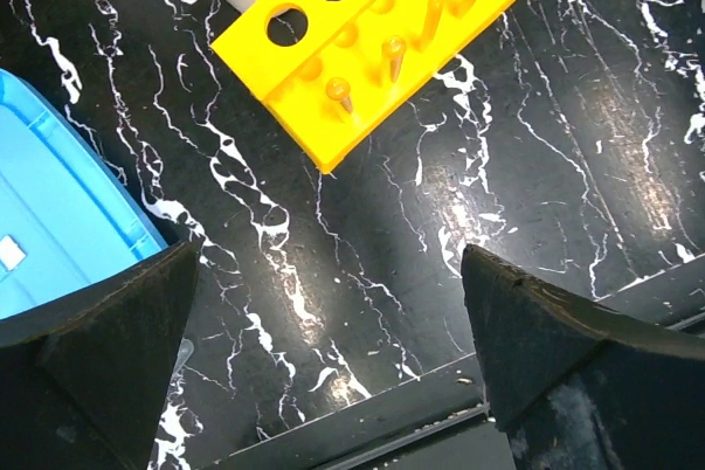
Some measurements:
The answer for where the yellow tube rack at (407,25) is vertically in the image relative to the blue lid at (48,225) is up.
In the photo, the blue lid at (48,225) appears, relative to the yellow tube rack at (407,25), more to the left.
